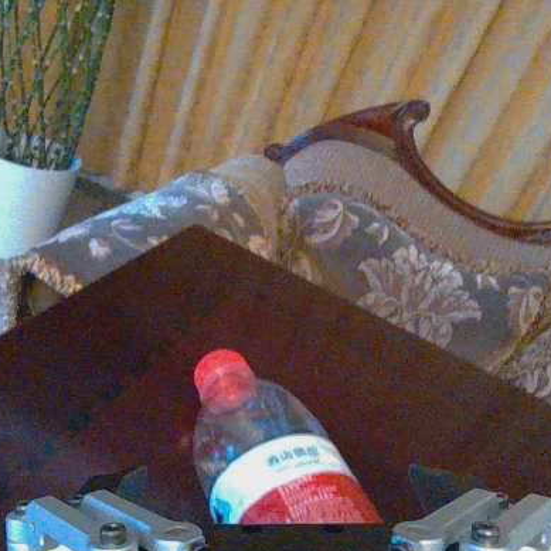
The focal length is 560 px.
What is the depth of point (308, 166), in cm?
154.2
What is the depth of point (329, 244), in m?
1.369
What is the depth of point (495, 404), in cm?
45.5
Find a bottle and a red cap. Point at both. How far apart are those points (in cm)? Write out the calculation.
Bottle: pixel (269, 466), depth ~ 22.1 cm
Red cap: pixel (223, 376), depth ~ 30.0 cm
Gap in the image plane ~ 3.9 cm
Depth gap = 30.0 - 22.1 = 7.9 cm
Total distance = sqrt(gap in the image plane**2 + depth gap**2) = sqrt(3.9**2 + 7.9**2) = 8.8 cm
